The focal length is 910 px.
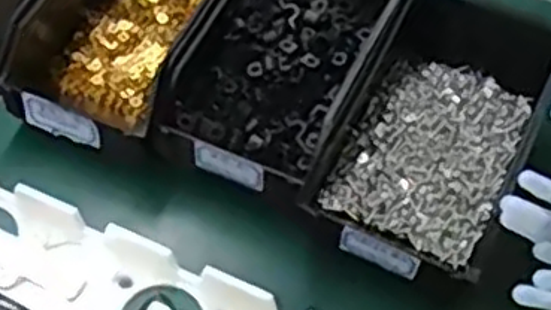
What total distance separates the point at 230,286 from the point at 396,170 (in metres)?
0.199

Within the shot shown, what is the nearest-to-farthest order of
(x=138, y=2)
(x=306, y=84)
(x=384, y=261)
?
(x=384, y=261) → (x=306, y=84) → (x=138, y=2)

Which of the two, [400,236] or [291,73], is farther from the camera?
[291,73]

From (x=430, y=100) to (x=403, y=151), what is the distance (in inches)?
1.72

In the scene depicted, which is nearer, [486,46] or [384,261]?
[384,261]

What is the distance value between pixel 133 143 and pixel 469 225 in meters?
0.202

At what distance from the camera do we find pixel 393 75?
1.907 ft

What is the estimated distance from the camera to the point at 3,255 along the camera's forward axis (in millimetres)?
359

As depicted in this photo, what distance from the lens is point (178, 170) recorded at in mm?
544

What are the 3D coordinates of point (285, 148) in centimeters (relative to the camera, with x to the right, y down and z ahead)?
(0.6, -0.4, 53.3)

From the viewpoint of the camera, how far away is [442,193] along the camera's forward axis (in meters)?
0.516

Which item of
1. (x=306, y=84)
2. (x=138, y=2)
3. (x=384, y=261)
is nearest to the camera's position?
(x=384, y=261)

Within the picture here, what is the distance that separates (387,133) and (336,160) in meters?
0.038

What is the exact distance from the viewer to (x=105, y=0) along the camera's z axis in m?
0.630

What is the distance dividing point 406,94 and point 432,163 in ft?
0.175

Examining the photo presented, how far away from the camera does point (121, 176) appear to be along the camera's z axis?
55.4 centimetres

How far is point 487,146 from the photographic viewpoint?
21.02 inches

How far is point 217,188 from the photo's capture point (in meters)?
0.547

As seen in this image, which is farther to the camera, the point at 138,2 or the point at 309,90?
the point at 138,2

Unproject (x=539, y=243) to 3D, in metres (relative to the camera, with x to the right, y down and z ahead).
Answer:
(0.122, 0.041, 0.430)

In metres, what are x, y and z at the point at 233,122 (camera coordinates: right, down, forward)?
(-0.026, -0.020, 0.552)

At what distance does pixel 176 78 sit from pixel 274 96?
0.067 m

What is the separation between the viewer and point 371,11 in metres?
0.563
